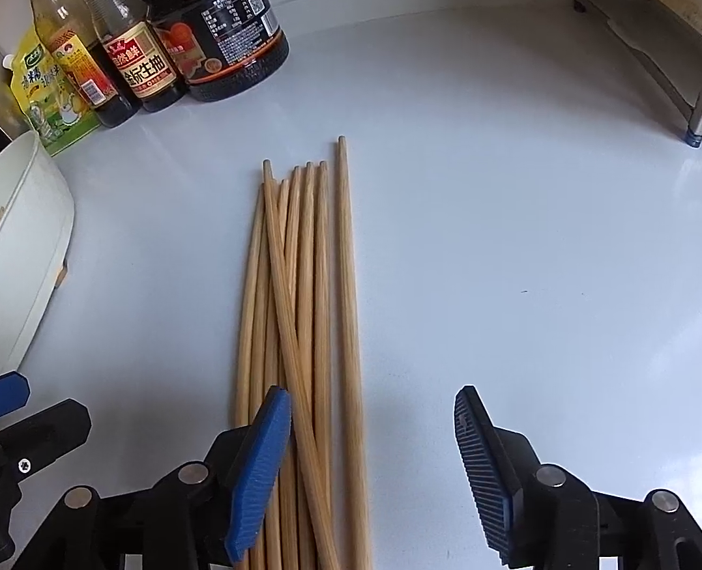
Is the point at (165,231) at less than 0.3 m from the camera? Yes
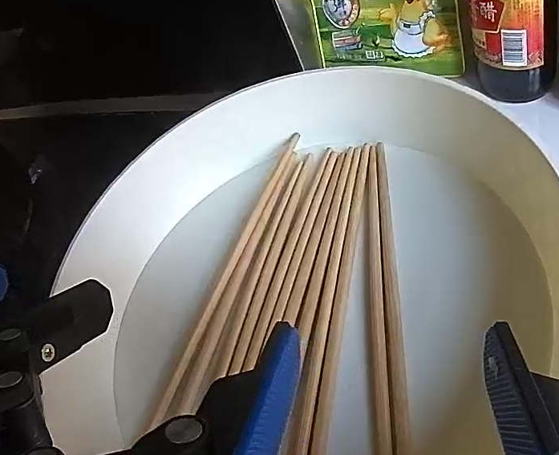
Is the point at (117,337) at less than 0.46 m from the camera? Yes
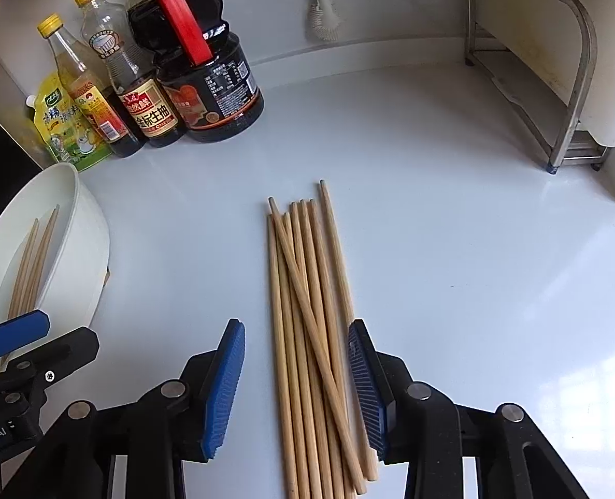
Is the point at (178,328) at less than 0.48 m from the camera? Yes
